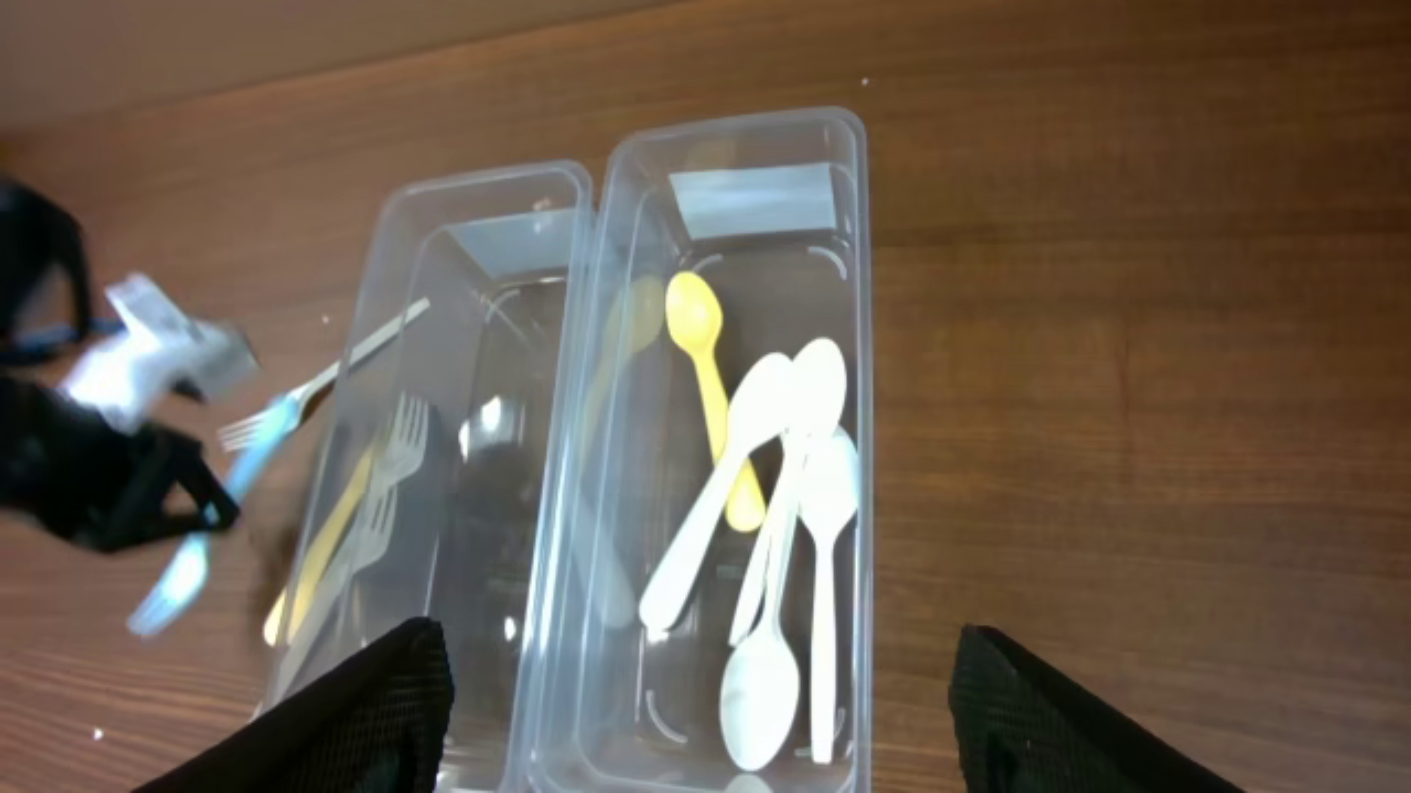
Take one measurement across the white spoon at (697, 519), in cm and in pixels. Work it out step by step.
Real span ≈ 15.8 cm
Endpoints: (641, 619), (788, 360)
Span in pixels = √((788 − 641)² + (619 − 360)²) = 298 px
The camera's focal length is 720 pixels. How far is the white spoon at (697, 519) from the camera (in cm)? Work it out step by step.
Depth = focal length × real span ÷ span in pixels = 720 × 15.8 ÷ 298 = 38.2 cm
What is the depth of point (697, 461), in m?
0.406
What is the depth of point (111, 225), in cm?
64.0
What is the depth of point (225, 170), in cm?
62.4
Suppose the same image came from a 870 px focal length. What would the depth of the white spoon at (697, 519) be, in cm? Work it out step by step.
Depth = focal length × real span ÷ span in pixels = 870 × 15.8 ÷ 298 = 46.1 cm
